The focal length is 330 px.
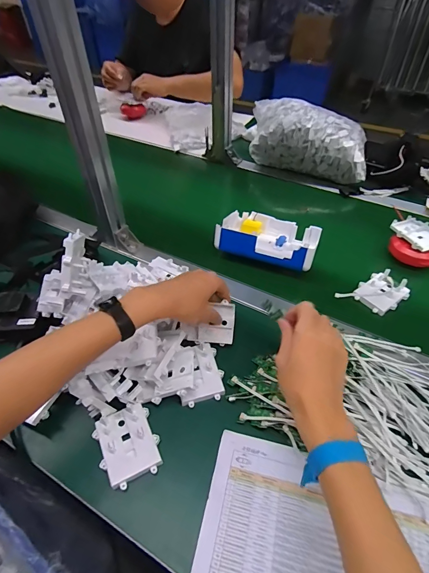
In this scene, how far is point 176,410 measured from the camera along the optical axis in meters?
0.44

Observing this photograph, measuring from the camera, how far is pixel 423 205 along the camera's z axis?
2.529 ft

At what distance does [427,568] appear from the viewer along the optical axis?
1.075ft

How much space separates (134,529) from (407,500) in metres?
0.30

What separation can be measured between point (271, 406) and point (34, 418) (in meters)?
0.29

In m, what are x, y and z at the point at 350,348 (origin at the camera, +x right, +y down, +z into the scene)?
(0.191, 0.088, 0.464)

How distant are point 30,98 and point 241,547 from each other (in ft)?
4.96

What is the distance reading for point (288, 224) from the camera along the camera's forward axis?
676 millimetres

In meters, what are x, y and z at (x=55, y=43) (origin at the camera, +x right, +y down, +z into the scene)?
(-0.201, -0.306, 0.425)

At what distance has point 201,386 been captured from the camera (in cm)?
45.5

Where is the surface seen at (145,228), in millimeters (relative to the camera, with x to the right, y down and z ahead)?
(-385, -321, 1861)

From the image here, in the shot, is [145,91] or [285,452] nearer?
[285,452]

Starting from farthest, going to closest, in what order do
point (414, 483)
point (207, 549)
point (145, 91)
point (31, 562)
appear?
point (145, 91), point (31, 562), point (414, 483), point (207, 549)

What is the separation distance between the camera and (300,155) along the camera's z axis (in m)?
0.82

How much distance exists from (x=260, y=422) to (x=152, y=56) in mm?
1461

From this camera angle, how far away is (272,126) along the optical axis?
2.695 feet

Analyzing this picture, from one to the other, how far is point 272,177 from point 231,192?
0.14m

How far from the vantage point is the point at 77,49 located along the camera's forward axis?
445 mm

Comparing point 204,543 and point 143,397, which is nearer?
point 204,543

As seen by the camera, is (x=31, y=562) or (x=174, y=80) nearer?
(x=31, y=562)

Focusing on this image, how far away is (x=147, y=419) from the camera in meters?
0.42

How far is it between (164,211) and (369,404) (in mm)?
1598

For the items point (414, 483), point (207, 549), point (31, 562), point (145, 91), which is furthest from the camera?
point (145, 91)
